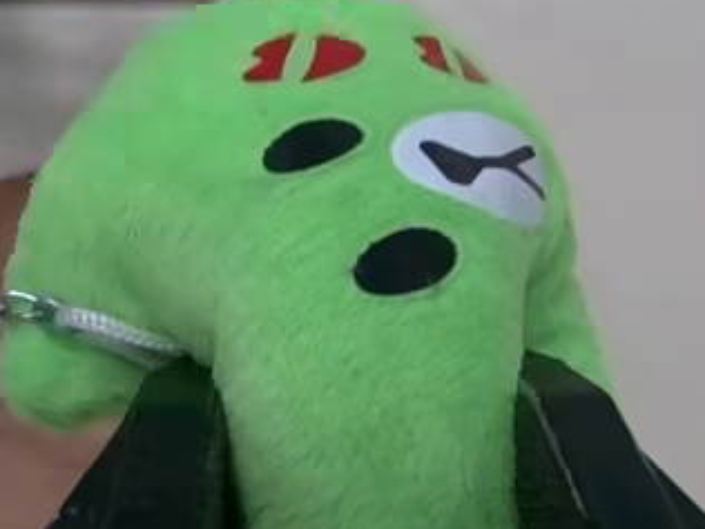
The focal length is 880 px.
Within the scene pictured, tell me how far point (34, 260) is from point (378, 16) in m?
0.053

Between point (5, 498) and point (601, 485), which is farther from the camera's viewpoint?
point (5, 498)

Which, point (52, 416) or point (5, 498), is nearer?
point (52, 416)

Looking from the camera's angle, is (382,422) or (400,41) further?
(400,41)

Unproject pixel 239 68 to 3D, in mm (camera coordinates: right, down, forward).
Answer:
(-14, -23, 104)

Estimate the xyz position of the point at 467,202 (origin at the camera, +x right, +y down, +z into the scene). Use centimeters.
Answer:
(1.1, -0.6, 9.0)

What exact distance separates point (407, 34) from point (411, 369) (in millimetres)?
53

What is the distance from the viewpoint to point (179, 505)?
0.205ft

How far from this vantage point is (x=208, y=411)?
0.244 feet

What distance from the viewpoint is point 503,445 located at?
76mm

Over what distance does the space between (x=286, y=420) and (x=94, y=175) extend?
4.3 centimetres

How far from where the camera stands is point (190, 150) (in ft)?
0.312

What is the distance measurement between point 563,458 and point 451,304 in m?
0.017

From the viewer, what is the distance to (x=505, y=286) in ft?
0.281

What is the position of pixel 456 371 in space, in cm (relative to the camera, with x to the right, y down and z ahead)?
(0.9, 0.9, 7.6)

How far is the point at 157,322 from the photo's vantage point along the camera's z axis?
3.57 inches

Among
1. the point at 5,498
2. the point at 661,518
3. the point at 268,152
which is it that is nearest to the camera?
the point at 661,518

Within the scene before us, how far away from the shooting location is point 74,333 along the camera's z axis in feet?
0.311

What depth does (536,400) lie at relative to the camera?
0.249ft

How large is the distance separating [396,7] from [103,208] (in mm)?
48

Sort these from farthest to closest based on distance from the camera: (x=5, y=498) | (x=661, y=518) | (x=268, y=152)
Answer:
1. (x=5, y=498)
2. (x=268, y=152)
3. (x=661, y=518)

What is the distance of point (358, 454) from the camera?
0.235 feet
